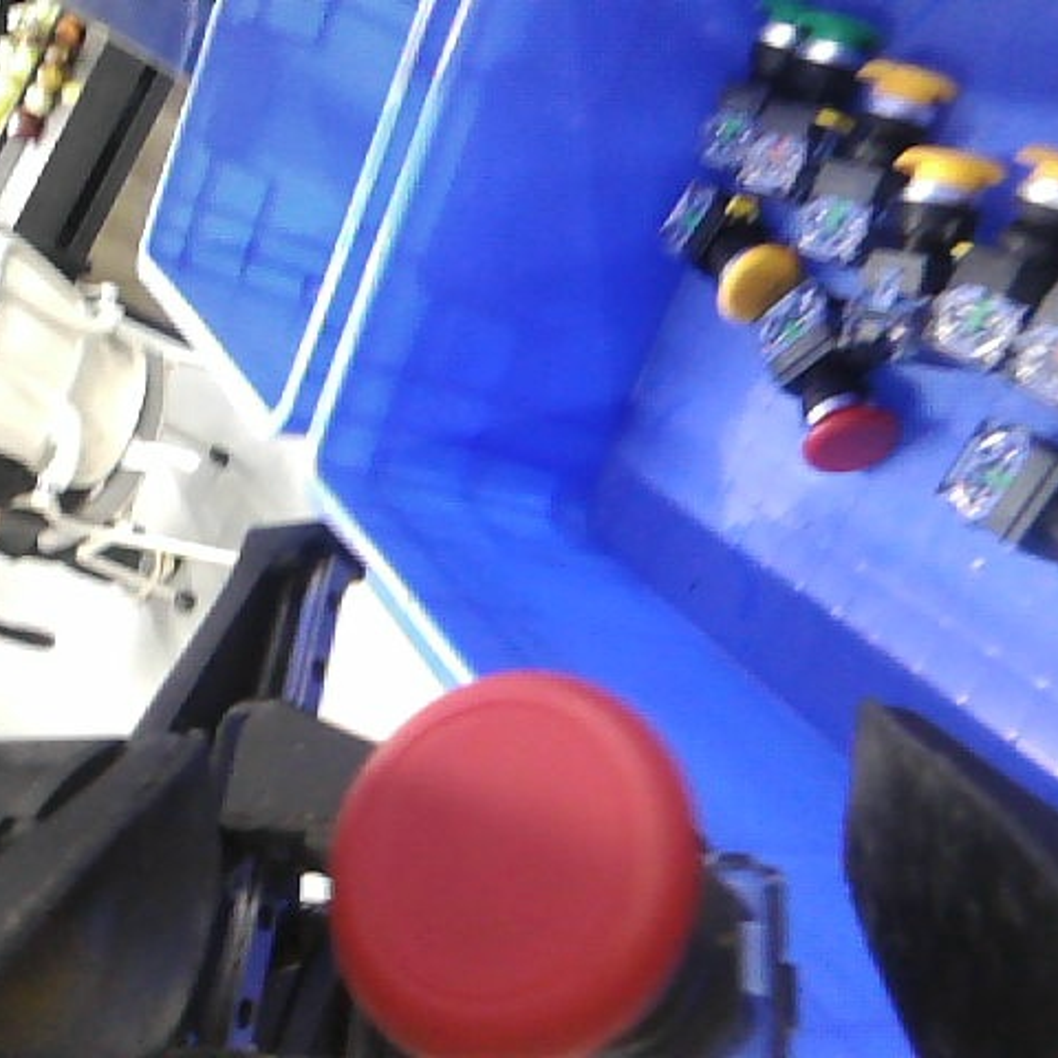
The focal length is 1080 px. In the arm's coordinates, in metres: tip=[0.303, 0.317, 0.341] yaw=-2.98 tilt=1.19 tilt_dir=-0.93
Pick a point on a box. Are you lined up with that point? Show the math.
Box: pixel (538, 331)
Spot straight below the gripper: (531, 799)
Offset right in the picture ≈ -0.193 m
Offset up in the picture ≈ 0.326 m
Picture right, in the arm's axes = (cos(yaw), sin(yaw)) = (cos(-2.98), sin(-2.98)) = (-0.987, -0.161)
Picture up, in the arm's axes = (-sin(yaw), cos(yaw)) = (0.161, -0.987)
Move = offset right * picture right + offset up * picture up = -0.193 * (-0.987, -0.161) + 0.326 * (0.161, -0.987) = (0.243, -0.291) m
New position = tip + move = (0.303, 0.317) + (0.243, -0.291) = (0.546, 0.026) m
Distance to move = sqrt(0.243^2 + (-0.291)^2) = 0.379 m
Lined up (within 0.02 m)? 0.379 >= 0.02, so no
